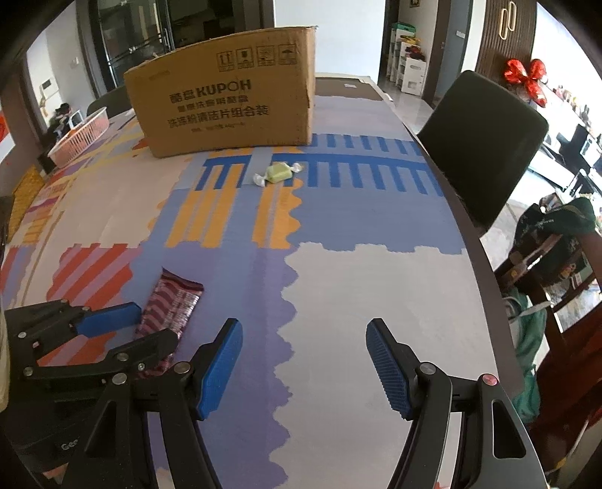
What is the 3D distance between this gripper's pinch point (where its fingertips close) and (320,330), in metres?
0.022

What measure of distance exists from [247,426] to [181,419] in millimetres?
85

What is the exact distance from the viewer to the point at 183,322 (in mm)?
145

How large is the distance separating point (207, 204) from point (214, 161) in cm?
8.0

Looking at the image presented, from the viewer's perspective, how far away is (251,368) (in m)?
0.133

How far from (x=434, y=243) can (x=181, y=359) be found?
0.727ft

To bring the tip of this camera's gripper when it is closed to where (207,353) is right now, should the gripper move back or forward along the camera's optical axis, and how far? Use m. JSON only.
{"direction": "back", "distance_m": 0.046}

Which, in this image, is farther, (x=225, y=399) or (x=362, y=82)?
(x=362, y=82)

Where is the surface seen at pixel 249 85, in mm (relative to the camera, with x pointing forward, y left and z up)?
(187, 58, 182)

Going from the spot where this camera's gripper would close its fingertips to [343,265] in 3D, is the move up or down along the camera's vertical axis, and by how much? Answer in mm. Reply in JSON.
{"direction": "up", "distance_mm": 32}

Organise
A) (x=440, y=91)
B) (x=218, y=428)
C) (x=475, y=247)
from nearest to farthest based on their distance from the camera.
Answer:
(x=218, y=428)
(x=475, y=247)
(x=440, y=91)

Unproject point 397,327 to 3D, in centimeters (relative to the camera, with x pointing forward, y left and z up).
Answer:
(14.6, -6.4, -4.7)

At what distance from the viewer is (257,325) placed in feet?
0.488

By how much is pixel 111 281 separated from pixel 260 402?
0.178m

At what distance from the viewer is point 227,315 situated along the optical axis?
0.152 m

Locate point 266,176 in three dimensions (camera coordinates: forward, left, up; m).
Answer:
(0.221, 0.039, 0.084)

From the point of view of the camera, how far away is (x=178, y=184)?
23.4cm

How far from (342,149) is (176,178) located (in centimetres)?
20.6

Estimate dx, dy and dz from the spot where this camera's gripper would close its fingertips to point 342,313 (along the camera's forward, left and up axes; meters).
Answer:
(0.023, -0.025, 0.000)

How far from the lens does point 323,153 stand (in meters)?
0.252

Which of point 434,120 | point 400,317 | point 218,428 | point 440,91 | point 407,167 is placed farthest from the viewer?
point 440,91

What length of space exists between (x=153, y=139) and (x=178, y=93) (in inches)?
3.43

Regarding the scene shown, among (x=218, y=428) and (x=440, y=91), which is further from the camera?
(x=440, y=91)

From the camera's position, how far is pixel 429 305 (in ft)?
0.501

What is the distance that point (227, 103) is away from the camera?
205 mm

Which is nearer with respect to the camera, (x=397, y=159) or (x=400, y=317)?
(x=400, y=317)

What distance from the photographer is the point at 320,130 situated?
286 millimetres
